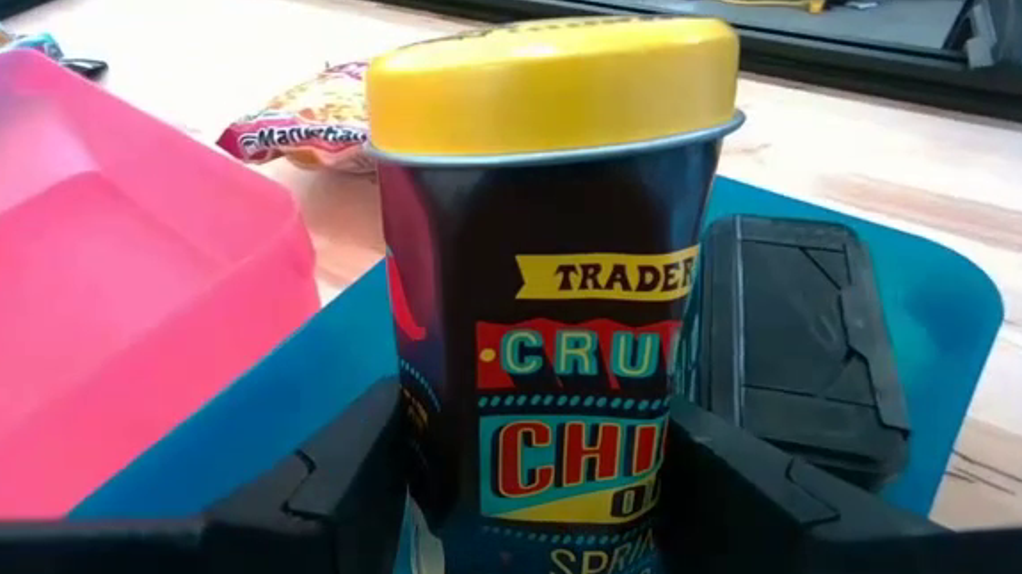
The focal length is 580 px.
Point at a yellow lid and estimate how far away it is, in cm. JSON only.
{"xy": [555, 84], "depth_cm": 5.8}
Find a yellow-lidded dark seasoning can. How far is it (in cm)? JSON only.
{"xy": [551, 121], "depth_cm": 6.0}
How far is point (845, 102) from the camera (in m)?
0.30
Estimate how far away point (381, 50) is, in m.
0.41
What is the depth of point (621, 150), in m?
0.06
